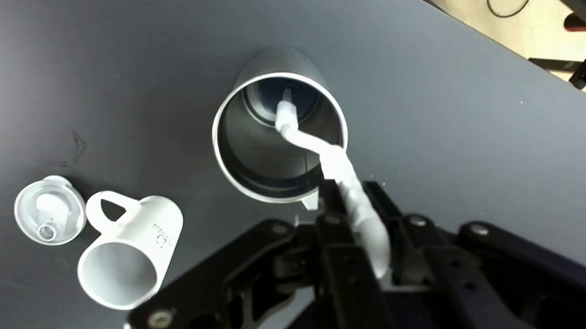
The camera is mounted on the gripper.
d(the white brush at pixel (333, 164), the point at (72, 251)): 49 centimeters
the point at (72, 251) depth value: 52 centimeters
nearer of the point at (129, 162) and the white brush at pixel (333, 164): The white brush at pixel (333, 164)
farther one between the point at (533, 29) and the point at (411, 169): The point at (533, 29)
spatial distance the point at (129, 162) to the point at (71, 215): 10 centimeters
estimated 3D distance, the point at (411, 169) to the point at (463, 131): 8 centimeters
